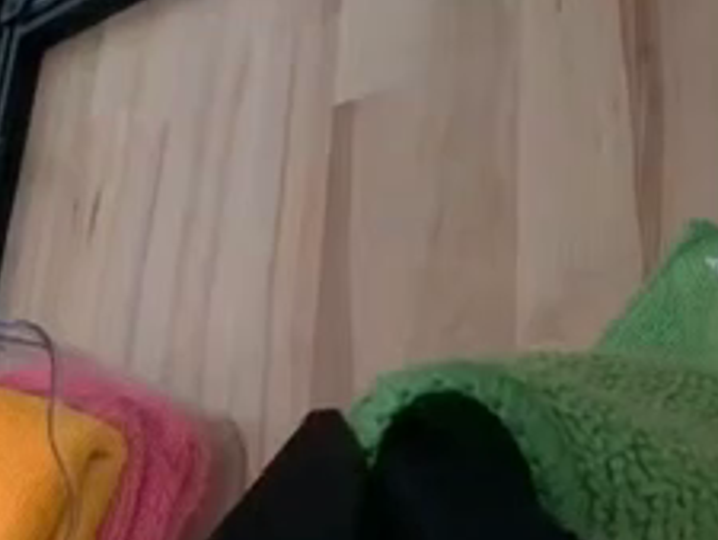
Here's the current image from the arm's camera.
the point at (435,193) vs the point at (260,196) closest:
The point at (435,193).
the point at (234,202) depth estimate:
19.0 in.
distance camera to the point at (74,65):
24.3 in.
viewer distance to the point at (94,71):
23.6 in.
